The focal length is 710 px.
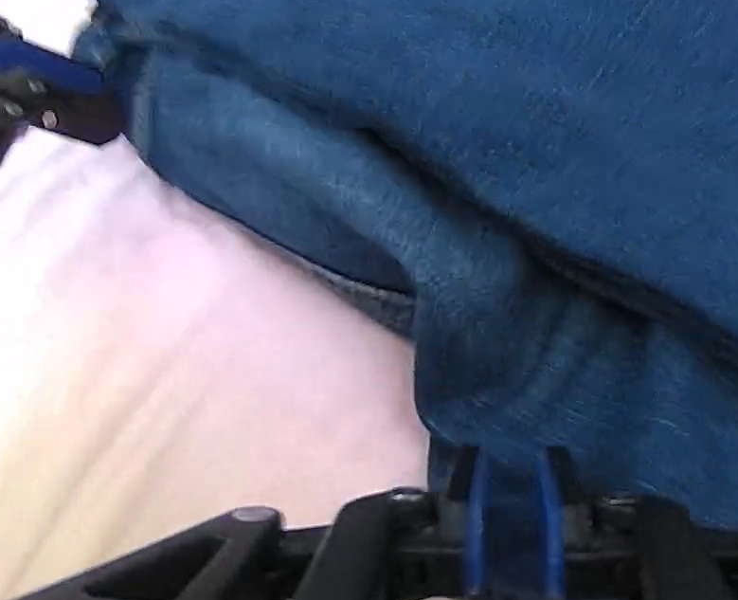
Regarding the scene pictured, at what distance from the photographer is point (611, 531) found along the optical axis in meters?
0.090

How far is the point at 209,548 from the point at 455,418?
7.2 centimetres

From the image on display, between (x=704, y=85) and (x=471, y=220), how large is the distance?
0.061m

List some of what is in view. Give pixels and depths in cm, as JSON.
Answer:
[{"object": "jeans", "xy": [666, 57], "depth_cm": 14.2}]

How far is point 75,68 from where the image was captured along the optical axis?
0.787ft

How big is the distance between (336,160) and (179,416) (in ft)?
0.307

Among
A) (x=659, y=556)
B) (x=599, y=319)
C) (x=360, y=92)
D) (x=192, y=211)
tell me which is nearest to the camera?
(x=659, y=556)

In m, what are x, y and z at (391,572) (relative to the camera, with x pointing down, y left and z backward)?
(0.034, -0.002, -0.084)

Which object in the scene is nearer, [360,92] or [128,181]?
[360,92]

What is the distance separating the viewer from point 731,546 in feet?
0.261

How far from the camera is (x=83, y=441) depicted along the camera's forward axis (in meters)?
0.215

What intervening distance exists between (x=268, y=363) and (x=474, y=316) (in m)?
0.082

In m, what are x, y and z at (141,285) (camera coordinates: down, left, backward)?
(-0.005, 0.079, -0.234)

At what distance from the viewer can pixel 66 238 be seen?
0.850ft

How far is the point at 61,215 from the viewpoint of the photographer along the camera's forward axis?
0.873ft

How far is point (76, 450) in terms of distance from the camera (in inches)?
8.41

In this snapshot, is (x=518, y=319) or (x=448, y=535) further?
(x=518, y=319)

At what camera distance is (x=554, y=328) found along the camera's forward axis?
14.5 centimetres
